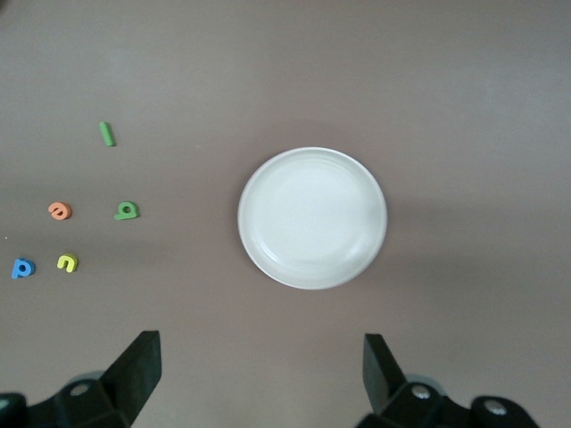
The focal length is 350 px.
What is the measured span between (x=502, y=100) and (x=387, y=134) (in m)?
0.154

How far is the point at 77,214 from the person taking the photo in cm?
49.4

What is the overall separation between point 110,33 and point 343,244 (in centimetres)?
41.5

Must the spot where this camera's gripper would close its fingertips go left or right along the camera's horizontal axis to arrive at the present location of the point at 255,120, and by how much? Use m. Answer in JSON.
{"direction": "left", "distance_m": 0.032}

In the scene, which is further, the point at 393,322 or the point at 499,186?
the point at 393,322

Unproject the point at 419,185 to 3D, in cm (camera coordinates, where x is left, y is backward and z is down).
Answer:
(-18.2, -47.5, -4.2)

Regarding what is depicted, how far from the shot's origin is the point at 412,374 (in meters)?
0.542

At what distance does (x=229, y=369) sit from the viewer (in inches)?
21.64

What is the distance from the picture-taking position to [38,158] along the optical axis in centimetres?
47.6

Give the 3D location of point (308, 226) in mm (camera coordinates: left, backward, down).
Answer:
(-29, -489, 16)

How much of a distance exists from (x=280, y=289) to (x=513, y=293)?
1.137 ft

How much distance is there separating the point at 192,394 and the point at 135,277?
0.218m

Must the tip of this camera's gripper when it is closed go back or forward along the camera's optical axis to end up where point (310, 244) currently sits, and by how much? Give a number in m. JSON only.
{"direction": "forward", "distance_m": 0.331}

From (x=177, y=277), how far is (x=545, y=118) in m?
0.554

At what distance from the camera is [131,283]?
51.8cm

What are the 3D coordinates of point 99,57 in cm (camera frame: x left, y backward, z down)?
(24.5, -44.4, -20.5)

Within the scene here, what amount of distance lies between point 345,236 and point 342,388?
0.256 metres

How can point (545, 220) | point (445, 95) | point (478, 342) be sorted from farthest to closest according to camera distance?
point (478, 342)
point (545, 220)
point (445, 95)

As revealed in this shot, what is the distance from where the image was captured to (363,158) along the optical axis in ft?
1.535

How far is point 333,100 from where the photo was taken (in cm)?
45.1

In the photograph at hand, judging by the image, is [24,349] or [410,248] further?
[24,349]

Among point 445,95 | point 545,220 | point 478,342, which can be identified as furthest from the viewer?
point 478,342

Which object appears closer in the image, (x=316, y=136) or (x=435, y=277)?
(x=316, y=136)

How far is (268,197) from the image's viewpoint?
477mm

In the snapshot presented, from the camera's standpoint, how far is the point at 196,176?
47.9 cm

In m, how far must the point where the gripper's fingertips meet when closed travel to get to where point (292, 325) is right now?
0.382

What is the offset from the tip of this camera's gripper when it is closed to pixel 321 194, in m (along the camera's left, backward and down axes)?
(-0.057, -0.313, -0.088)
